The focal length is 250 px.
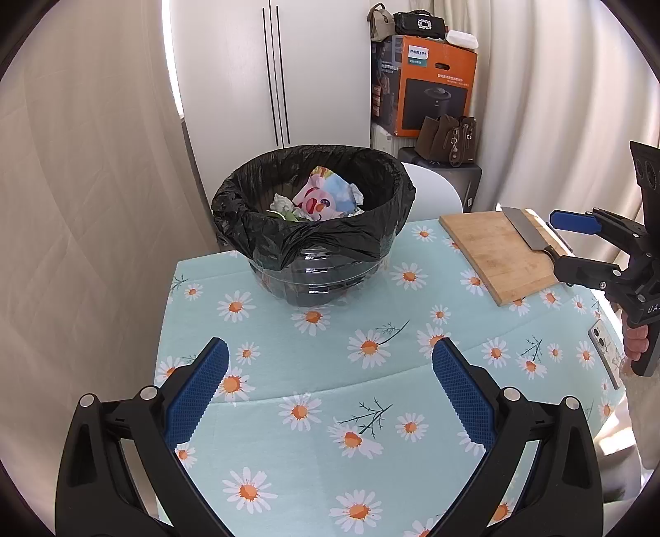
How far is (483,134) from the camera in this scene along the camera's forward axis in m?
0.963

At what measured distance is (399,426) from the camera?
0.265 metres

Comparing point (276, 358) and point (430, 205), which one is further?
point (430, 205)

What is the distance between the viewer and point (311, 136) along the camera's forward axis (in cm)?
124.2

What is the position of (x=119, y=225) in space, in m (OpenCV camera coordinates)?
(-0.563, -0.115, 0.503)

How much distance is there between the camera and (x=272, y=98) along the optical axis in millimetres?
1044

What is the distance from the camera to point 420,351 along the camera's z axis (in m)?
0.335

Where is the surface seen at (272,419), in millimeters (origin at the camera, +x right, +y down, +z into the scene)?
(-72, 192, 276)

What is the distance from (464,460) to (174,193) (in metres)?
1.168

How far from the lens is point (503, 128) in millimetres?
834

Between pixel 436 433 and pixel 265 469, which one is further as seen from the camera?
pixel 436 433

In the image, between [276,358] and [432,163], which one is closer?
[276,358]

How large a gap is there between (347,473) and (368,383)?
0.124 metres

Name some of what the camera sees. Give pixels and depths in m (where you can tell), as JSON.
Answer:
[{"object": "black bag", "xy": [313, 243], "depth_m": 0.253}, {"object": "daisy tablecloth", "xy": [330, 371], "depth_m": 0.323}, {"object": "wooden cutting board", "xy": [499, 252], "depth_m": 0.447}, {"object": "colourful cartoon wrapper", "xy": [319, 200], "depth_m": 0.387}, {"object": "phone", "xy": [606, 351]}, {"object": "cleaver", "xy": [530, 233], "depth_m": 0.480}]

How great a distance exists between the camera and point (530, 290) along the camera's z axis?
14.94 inches

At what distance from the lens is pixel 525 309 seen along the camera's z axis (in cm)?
36.6

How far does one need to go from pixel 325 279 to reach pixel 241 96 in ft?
3.881

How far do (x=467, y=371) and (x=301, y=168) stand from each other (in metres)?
0.420
